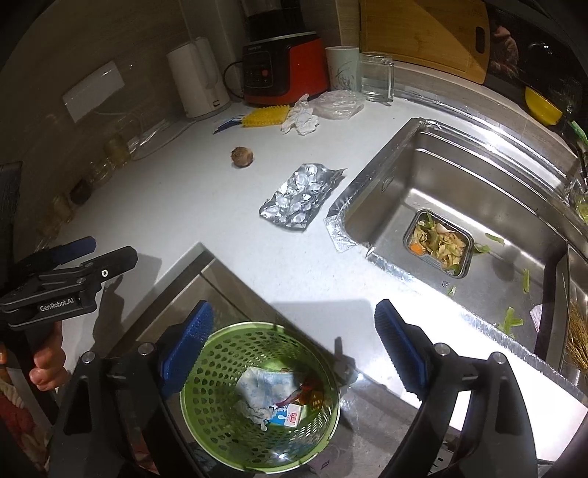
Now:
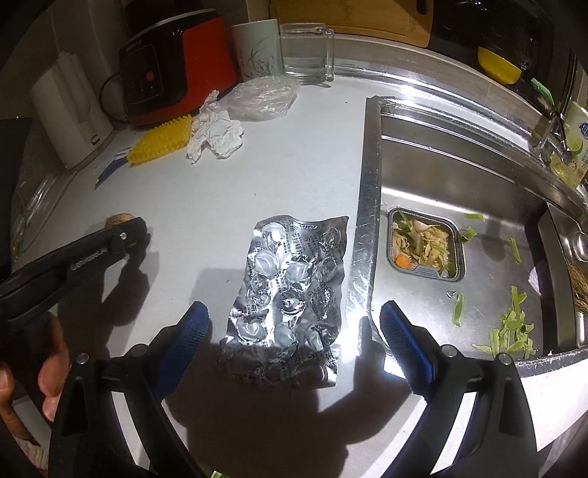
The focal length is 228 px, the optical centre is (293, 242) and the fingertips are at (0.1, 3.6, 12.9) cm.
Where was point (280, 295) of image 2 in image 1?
[302, 192]
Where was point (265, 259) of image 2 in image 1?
[302, 177]
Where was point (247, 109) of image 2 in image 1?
[324, 110]
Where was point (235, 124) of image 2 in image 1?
[313, 117]
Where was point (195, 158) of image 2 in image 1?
[285, 131]
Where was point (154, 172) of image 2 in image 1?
[259, 133]
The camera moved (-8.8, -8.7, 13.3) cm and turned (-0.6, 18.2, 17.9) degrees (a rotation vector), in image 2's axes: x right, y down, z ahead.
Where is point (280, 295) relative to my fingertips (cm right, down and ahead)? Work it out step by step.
Match in image 1: (302, 192)
Lens distortion: small
Without the rotation = (302, 192) rotated by (0.6, -18.2, -17.9) degrees = (212, 198)
Disparity in y = 198 − 295 = -97 px
Pixels from centre = 198 − 242 = -44 px
Depth = (focal length × move down − pixels from centre × move ahead) / disparity = (228 × (-8.7) − (-44) × 13.3) / (-97) = (-1983.6 − (-585.2)) / (-97) = -1398.4 / (-97) = 14.4 cm
Right of the camera = (x − centre x) × depth / focal length = (280 − 293) × 14.4 / 228 = -0.8 cm
Down from the camera = (y − centre y) × depth / focal length = (295 − 242) × 14.4 / 228 = 3.3 cm
From the fingertips = (right, down, depth) − fingertips = (-0.8, 3.3, 14.4) − (0.1, 3.6, 12.9) = (-0.9, -0.3, 1.5) cm
If I closed now, would that point be between the fingertips? maybe
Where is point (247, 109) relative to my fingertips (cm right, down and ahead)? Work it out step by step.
Match in image 1: (324, 110)
Lens distortion: too large to triangulate
Depth ≈ 25.9 cm
Right of the camera ≈ -6.0 cm
Down from the camera ≈ -17.5 cm
From the fingertips = (right, down, depth) − fingertips = (-6.0, -17.5, 25.9) − (0.1, 3.6, 12.9) = (-6.1, -21.1, 13.0) cm
If I closed now, would that point be between the fingertips? no
